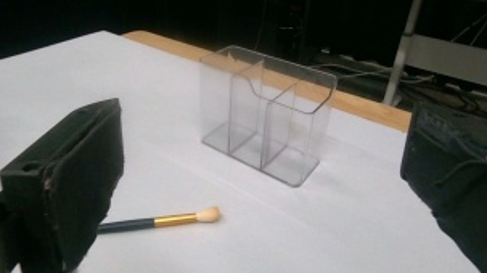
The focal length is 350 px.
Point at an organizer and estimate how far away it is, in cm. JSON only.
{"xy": [264, 103], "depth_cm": 32.5}
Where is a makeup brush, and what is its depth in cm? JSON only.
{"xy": [208, 215], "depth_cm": 29.7}
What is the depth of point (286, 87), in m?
0.366
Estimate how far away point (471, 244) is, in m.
0.068
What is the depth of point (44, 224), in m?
0.065
